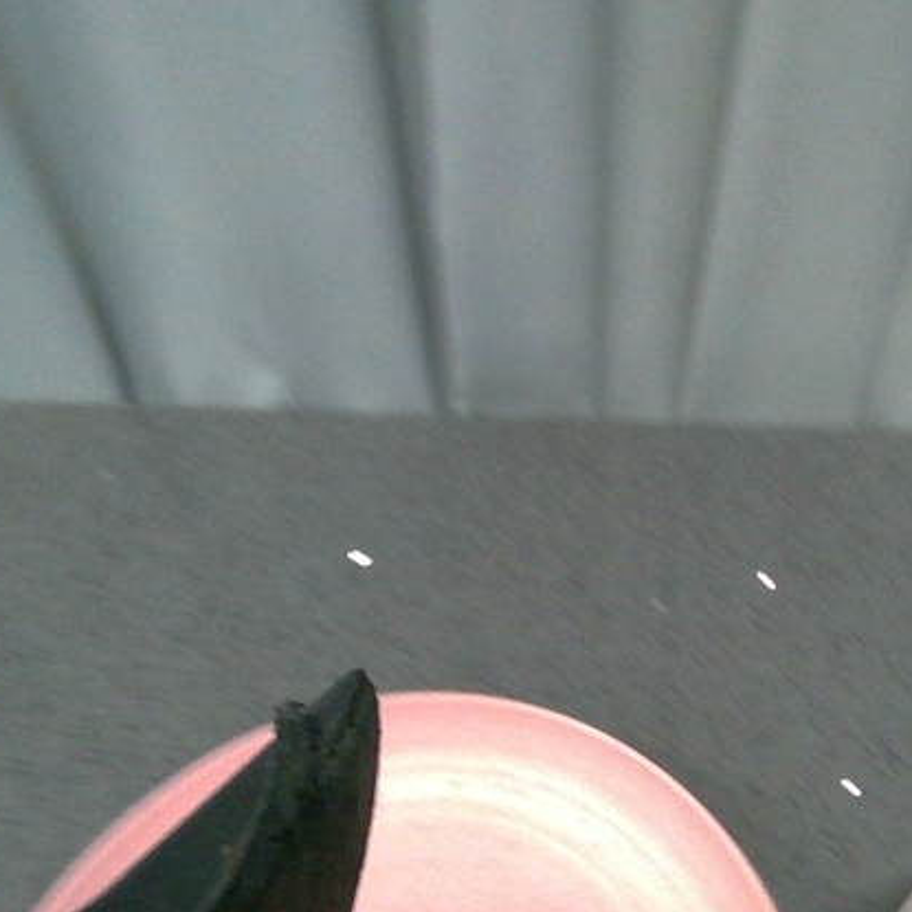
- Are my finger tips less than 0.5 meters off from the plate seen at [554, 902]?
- Yep.
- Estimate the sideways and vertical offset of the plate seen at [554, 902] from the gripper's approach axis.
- Left 0.014 meters / down 0.175 meters.
